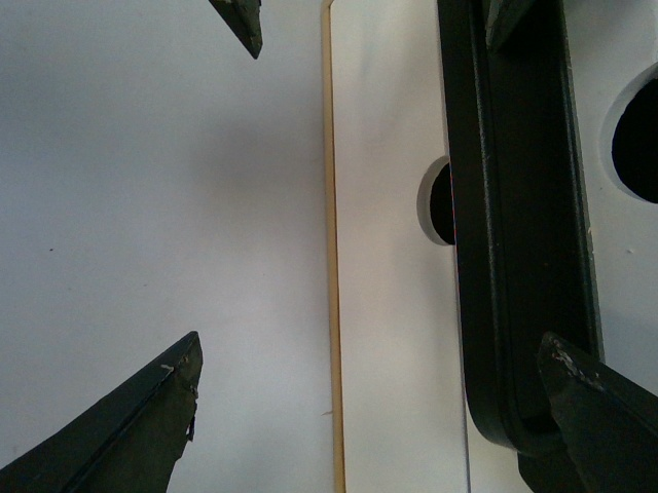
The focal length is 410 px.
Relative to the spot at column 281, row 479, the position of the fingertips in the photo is higher.
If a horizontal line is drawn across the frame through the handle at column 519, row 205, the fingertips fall below it.
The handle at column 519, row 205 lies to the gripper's right.
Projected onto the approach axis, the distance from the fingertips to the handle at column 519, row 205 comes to 36 millimeters.
